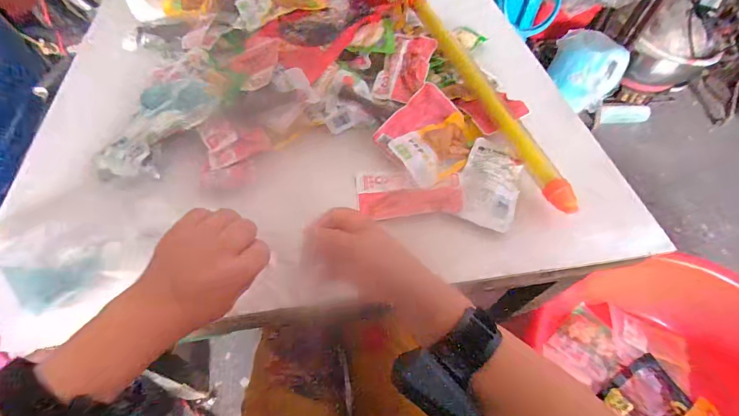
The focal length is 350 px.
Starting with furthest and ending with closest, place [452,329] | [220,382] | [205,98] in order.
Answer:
[220,382] → [205,98] → [452,329]

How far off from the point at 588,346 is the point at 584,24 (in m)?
0.941

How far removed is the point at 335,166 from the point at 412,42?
0.251 m

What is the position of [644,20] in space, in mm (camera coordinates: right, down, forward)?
(787, -537, 1013)

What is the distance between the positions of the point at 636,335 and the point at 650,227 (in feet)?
1.680

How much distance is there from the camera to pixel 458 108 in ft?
1.757

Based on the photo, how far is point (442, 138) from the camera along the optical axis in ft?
1.622

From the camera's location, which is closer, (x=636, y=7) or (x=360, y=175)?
(x=360, y=175)

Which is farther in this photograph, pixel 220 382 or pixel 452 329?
pixel 220 382

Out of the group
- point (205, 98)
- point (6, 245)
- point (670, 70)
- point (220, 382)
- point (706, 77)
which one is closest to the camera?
point (6, 245)

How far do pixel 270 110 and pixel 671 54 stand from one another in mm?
1213

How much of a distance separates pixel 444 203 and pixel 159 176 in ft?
1.175

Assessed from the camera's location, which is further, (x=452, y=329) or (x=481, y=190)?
(x=481, y=190)

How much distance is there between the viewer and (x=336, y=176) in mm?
468

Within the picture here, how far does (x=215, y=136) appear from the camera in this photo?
467 millimetres

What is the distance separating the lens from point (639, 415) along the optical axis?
2.373 feet

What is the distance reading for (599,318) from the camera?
821 mm

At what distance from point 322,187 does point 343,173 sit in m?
0.034

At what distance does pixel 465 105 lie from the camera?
0.532 m

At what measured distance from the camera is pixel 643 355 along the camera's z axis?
2.566 ft

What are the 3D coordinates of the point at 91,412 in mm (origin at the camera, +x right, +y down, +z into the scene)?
(-177, 131, 226)

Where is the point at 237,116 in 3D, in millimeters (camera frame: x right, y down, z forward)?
(-179, -125, 482)

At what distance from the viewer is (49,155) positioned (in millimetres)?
468
